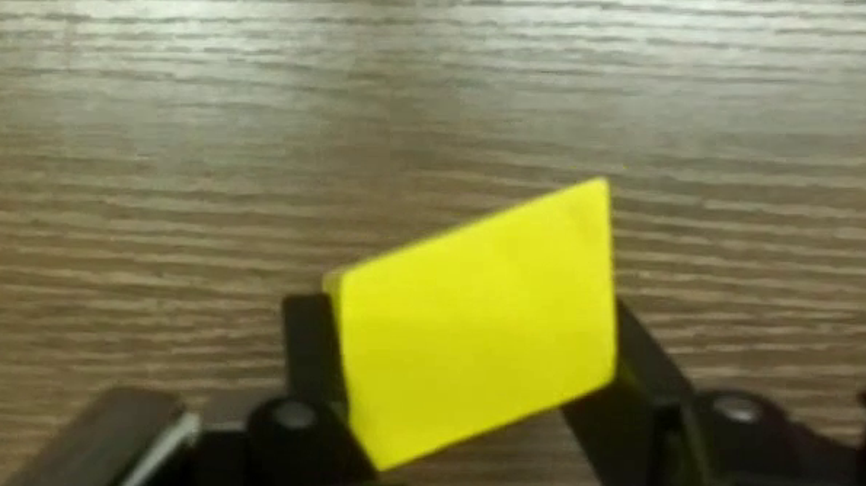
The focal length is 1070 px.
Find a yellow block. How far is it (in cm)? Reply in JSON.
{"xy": [478, 313], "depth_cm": 13.9}
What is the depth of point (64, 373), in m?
0.20
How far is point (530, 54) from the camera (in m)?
0.20
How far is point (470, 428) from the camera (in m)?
0.13
